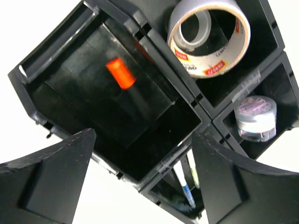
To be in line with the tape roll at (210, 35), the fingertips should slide 9cm right.
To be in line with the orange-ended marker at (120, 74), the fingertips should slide 3cm left.
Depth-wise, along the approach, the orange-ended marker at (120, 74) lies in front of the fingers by 10cm.
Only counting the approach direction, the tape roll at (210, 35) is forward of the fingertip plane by 16cm.
